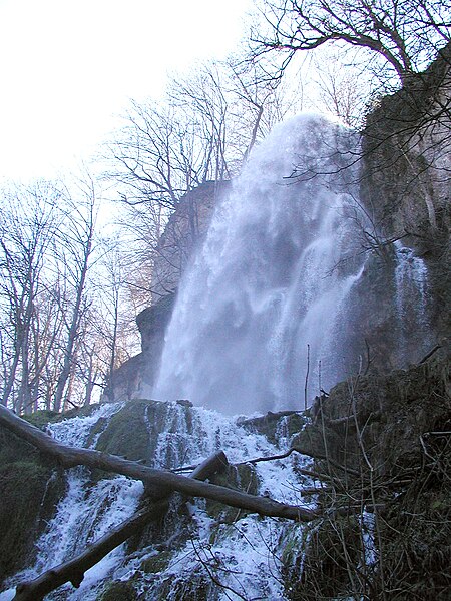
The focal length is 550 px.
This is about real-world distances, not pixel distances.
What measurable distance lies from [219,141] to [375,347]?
15.1 m

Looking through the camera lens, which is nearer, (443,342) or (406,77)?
(406,77)

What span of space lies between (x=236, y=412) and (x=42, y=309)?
506 inches

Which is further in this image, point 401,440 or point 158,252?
point 158,252

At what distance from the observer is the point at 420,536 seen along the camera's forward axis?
126 inches

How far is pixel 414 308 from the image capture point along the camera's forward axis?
10586mm

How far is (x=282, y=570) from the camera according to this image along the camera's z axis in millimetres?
4043

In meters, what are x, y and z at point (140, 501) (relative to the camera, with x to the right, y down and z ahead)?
(-0.95, 2.26, 6.24)

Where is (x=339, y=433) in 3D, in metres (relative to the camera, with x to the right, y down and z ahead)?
(1.46, 1.71, 7.13)

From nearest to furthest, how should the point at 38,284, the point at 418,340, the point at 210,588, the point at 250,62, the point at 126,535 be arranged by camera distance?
the point at 210,588 → the point at 126,535 → the point at 250,62 → the point at 418,340 → the point at 38,284

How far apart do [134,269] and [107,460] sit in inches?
681

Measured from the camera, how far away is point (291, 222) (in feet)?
54.1

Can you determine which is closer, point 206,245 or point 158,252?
point 206,245

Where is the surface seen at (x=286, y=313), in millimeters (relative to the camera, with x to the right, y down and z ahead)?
(1533, 317, 14023)

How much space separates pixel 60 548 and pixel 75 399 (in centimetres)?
2342

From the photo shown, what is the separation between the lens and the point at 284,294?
14.8m

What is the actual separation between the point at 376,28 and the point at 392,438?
379 centimetres

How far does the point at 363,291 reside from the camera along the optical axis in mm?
11688

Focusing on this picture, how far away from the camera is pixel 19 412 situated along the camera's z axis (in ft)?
50.1

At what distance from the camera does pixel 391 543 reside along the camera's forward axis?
120 inches

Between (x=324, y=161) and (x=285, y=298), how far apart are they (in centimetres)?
571

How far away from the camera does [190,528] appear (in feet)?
19.1

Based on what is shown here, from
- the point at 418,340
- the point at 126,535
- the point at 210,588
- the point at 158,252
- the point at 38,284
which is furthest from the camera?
the point at 158,252
